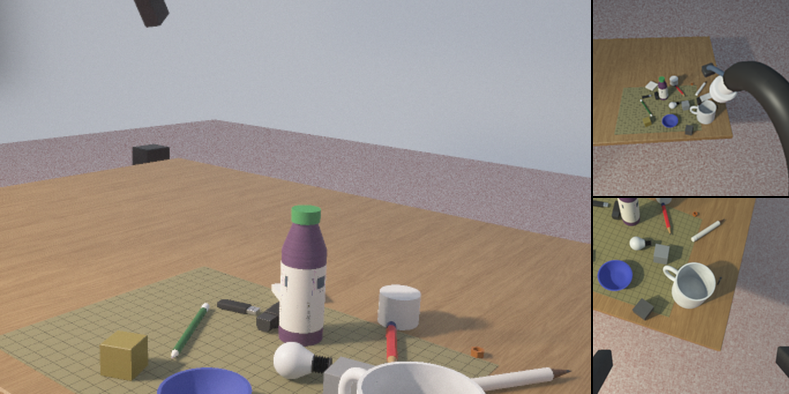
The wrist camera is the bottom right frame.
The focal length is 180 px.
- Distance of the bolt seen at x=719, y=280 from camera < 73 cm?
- Yes.
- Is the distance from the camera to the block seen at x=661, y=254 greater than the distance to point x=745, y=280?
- No.
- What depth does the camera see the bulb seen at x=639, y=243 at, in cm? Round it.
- About 45 cm.
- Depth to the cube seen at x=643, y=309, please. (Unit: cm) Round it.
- About 41 cm.
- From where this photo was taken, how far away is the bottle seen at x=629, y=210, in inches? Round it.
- About 17 in.
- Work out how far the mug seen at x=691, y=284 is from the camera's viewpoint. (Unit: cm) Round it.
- About 48 cm.
